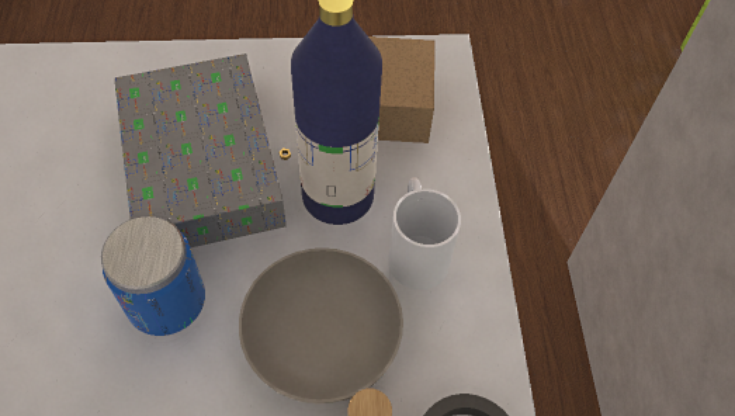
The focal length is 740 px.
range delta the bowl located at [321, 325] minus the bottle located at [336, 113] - 108 mm.
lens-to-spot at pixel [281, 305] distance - 808 mm.
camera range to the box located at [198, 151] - 852 mm.
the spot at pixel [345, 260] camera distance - 812 mm.
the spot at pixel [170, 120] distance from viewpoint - 874 mm.
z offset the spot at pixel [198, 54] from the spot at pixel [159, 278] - 308 mm.
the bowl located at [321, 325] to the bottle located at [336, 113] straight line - 243 mm.
